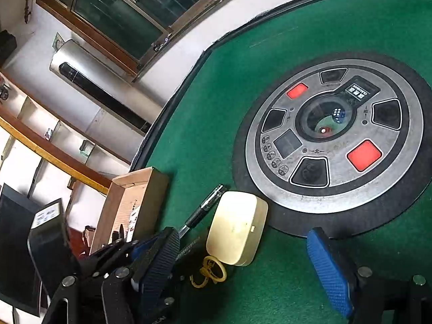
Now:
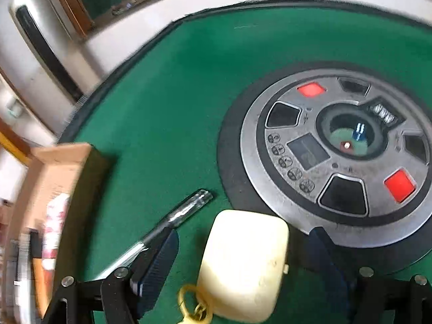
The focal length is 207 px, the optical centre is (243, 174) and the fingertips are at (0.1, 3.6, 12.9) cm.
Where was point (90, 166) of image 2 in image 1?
[153, 183]
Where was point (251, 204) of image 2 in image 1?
[249, 189]
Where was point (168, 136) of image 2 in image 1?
[204, 152]
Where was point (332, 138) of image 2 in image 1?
[316, 126]
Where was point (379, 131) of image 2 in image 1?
[350, 109]
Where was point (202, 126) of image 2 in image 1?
[224, 140]
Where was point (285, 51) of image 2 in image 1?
[284, 60]
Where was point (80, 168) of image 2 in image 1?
[147, 185]
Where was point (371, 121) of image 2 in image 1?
[343, 103]
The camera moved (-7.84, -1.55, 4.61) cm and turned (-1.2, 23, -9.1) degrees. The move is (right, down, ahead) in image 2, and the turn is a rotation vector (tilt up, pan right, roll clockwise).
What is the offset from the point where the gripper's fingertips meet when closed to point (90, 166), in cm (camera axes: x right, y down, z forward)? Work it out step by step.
Match in image 1: (153, 183)
Lens distortion: too large to triangulate
Depth by eye ~ 16.7 cm
Right of the camera ~ -15.4 cm
Down from the camera ~ -0.8 cm
Offset = (right, down, depth) - fingertips = (-15.4, -0.8, 16.7) - (0.1, 3.6, 12.9) = (-15.5, -4.4, 3.8) cm
Between the fingers? no
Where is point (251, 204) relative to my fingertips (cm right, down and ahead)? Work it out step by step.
Match in image 1: (249, 189)
Lens distortion: small
Corrected for the turn = (249, 189) rotated by (1.2, -23, 9.1) degrees = (160, 179)
Shift in x = 160 - 251 = -91 px
Pixels from centre = 160 - 243 = -83 px
Depth = (focal length * move right - pixels from centre * move ahead) / shift = (207 * (-7.84) - (-83) * 4.61) / (-91) = (-1622.88 - (-382.63)) / (-91) = -1240.25 / (-91) = 13.6 cm
Right of the camera = (x - centre x) * depth / focal length = (251 - 243) * 13.6 / 207 = 0.5 cm
Down from the camera = (y - centre y) * depth / focal length = (204 - 174) * 13.6 / 207 = 2.0 cm
Offset = (right, down, depth) - fingertips = (0.5, 2.0, 13.6) - (0.1, 3.6, 12.9) = (0.4, -1.6, 0.7) cm
Between the fingers? maybe
